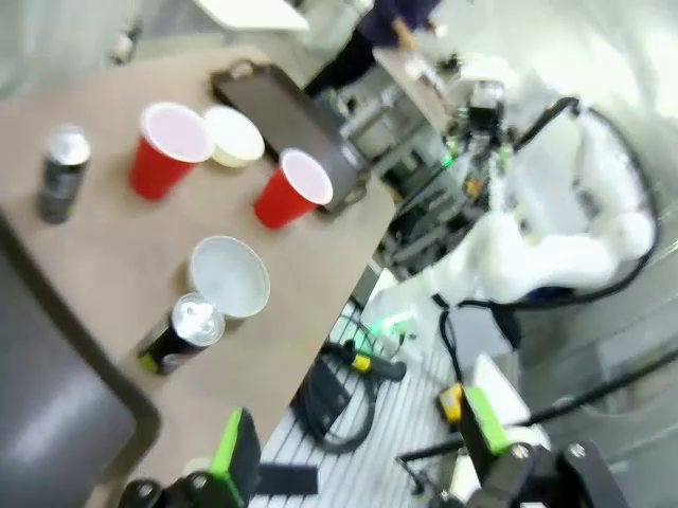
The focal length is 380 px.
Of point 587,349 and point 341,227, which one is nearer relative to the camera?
point 341,227

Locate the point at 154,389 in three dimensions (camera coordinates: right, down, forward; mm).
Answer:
(-196, 142, 379)

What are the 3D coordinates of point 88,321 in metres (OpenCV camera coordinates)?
(-0.264, 0.064, 0.357)

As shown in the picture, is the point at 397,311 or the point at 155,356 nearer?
the point at 155,356

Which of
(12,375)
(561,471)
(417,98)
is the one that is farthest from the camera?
(417,98)

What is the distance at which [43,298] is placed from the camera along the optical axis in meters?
0.318

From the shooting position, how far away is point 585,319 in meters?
3.609

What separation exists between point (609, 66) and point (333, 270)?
12.266ft

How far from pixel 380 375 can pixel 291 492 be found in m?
0.355

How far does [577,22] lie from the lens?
8.402 ft

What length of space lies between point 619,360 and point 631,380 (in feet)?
12.087

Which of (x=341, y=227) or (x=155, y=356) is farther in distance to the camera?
(x=341, y=227)

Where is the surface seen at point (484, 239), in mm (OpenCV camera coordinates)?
(337, -49, 796)

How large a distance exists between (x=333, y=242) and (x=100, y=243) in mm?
443

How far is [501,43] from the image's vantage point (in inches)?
121.39

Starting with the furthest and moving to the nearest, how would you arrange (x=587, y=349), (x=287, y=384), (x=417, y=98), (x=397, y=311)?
1. (x=587, y=349)
2. (x=417, y=98)
3. (x=397, y=311)
4. (x=287, y=384)

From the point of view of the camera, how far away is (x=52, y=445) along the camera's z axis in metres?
0.267

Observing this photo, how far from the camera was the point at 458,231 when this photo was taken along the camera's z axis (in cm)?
264.6

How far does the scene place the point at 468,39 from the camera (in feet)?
10.486

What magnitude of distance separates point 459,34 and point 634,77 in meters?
1.802

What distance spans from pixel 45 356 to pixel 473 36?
4.062 metres

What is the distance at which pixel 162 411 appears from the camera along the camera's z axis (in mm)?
375

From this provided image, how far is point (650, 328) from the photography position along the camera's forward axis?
114.67 inches
